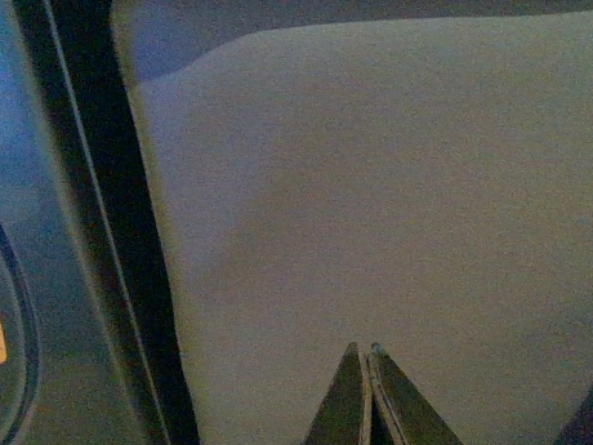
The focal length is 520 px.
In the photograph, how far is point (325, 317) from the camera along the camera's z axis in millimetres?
320

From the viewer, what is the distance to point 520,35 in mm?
233

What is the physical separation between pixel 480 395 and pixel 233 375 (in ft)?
0.567

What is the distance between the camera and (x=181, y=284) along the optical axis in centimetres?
31.6

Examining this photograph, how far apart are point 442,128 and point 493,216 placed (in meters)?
0.061

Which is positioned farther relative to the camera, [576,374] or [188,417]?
[188,417]

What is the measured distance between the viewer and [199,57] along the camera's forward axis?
0.246m

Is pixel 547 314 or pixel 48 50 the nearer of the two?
pixel 48 50

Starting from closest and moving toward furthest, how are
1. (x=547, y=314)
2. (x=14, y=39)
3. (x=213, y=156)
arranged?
1. (x=14, y=39)
2. (x=213, y=156)
3. (x=547, y=314)

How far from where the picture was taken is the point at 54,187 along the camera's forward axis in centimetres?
26.2

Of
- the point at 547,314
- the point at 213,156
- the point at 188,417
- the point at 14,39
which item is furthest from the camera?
the point at 188,417

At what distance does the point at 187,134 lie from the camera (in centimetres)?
26.4

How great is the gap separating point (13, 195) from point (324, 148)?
0.161m

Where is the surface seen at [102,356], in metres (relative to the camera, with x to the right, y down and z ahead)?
(-0.122, 0.084, 0.322)

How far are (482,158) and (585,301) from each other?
12.4 centimetres

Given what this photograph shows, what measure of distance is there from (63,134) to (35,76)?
0.030 m

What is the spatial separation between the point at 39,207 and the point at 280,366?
0.588 ft

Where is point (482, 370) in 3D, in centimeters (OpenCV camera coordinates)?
(12.6, 10.0, 33.9)

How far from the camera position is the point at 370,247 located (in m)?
0.292

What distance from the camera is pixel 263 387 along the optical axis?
35.8cm

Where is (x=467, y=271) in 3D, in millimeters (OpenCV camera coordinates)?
(100, 29, 298)

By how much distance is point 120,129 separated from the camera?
28.4cm

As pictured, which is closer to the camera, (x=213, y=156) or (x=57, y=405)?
(x=213, y=156)
